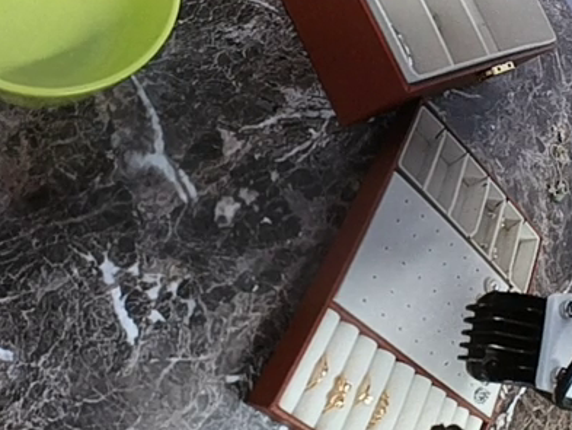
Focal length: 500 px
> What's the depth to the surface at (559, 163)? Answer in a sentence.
The surface at (559, 163) sits about 44.2 centimetres away.
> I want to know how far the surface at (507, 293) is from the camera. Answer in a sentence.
The camera is 17.6 centimetres from the surface at (507, 293).
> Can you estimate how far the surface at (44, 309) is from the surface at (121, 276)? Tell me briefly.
roughly 3.8 centimetres
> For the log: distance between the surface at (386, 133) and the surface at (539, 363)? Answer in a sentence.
I get 18.9 centimetres.
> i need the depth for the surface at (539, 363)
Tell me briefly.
Around 16.4 centimetres.
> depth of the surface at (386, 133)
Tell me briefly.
Maybe 31.6 centimetres.
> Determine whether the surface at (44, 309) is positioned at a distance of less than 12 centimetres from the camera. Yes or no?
No
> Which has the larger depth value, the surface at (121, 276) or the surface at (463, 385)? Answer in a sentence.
The surface at (463, 385) is the more distant one.
